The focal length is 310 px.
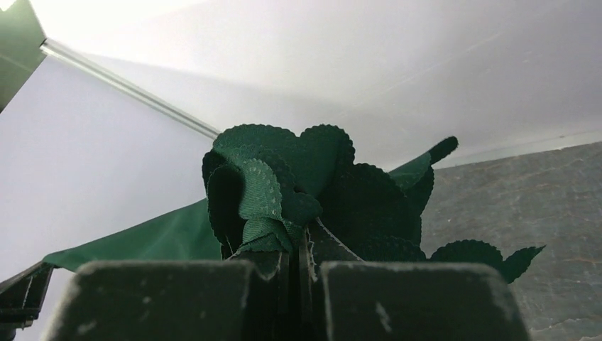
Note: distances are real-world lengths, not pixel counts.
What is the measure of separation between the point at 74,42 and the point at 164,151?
1.214 ft

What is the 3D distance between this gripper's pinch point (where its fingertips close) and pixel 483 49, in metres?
0.41

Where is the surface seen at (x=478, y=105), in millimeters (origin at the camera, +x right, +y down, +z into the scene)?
(303, -111, 515)

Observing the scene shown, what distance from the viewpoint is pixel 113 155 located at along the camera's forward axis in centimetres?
90.9

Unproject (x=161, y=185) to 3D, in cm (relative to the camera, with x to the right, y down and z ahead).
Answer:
(-43.1, 4.2, 95.7)

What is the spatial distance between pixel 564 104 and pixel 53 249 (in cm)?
115.2

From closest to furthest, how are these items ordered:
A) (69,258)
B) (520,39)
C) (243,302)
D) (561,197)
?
(243,302) < (520,39) < (561,197) < (69,258)

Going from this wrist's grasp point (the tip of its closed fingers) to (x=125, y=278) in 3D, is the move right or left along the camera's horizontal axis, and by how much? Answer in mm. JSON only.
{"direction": "left", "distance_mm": 17}

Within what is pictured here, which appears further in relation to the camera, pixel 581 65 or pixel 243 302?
pixel 581 65

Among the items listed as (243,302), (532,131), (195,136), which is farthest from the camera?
(195,136)

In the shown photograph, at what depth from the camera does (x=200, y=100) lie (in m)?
0.88

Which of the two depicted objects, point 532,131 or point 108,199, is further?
point 108,199

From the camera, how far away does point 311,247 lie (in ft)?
0.29

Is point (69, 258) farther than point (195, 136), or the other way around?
point (195, 136)

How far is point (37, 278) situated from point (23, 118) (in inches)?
21.35

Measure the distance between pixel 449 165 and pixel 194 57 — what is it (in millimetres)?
614

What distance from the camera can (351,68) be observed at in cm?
54.7

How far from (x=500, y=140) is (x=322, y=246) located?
0.62 meters

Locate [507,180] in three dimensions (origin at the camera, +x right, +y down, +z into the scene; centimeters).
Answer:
(37.0, 1.6, 54.0)

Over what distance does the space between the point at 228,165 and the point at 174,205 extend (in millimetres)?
930

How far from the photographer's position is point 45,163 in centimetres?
82.9

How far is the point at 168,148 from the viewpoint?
0.98 m

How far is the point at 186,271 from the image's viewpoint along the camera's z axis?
0.03 metres

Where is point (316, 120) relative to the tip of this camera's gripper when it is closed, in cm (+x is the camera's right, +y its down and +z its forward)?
(4.5, -14.2, 60.5)

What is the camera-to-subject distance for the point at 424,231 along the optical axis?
0.64m

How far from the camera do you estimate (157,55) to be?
0.73 metres

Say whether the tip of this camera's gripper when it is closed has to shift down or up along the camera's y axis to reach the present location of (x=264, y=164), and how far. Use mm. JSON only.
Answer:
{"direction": "up", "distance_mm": 19}
